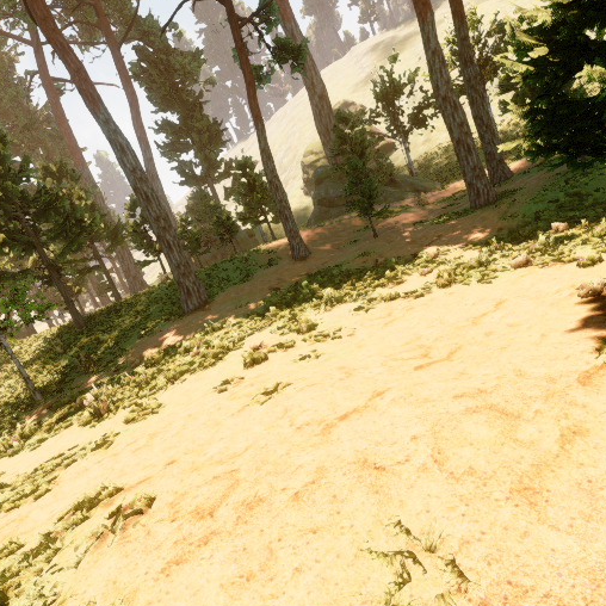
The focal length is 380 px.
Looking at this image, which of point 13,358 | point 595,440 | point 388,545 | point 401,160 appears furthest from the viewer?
point 401,160

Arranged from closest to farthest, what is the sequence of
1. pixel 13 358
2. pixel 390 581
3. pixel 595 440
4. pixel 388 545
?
pixel 390 581, pixel 388 545, pixel 595 440, pixel 13 358

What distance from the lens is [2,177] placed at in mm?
17870

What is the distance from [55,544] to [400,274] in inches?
439

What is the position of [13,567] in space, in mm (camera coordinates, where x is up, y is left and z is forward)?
(-2946, 3237, 4177)

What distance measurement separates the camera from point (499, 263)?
1054cm

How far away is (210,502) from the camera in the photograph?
4.06 metres

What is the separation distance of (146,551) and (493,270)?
9555mm

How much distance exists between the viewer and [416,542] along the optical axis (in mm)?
2956

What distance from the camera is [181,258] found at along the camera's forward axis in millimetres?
16445

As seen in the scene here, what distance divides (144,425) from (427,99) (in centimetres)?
2940

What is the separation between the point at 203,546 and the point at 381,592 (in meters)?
1.66

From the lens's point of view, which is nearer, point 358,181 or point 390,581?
point 390,581

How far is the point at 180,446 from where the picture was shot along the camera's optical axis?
581cm

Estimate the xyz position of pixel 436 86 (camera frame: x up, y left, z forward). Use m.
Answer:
(8.72, -5.31, 15.45)

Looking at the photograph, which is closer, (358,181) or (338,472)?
(338,472)

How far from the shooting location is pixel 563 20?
4.71m

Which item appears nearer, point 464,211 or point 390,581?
point 390,581

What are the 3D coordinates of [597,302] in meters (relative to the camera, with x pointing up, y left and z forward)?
(0.02, -4.73, 6.38)

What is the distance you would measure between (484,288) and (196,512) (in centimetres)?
787

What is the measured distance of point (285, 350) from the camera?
9252 millimetres

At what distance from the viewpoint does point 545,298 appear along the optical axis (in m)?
7.28

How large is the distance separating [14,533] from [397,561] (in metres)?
5.49
